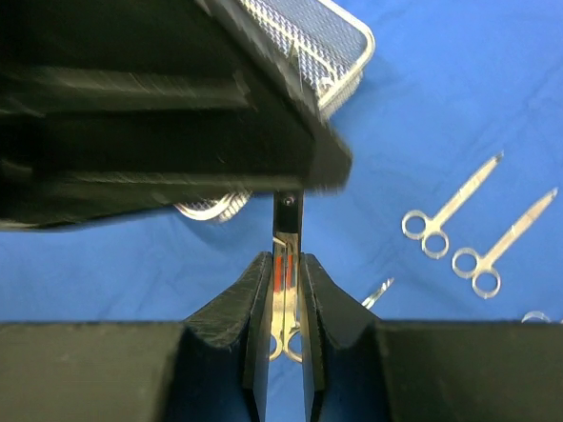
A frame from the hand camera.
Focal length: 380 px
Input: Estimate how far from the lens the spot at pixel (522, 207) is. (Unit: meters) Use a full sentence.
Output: The spot at pixel (522, 207) sits 0.375 m from the camera.
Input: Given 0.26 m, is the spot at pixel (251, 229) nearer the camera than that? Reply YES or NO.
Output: NO
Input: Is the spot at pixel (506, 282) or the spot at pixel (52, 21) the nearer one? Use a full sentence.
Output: For the spot at pixel (506, 282) versus the spot at pixel (52, 21), closer to the camera is the spot at pixel (52, 21).
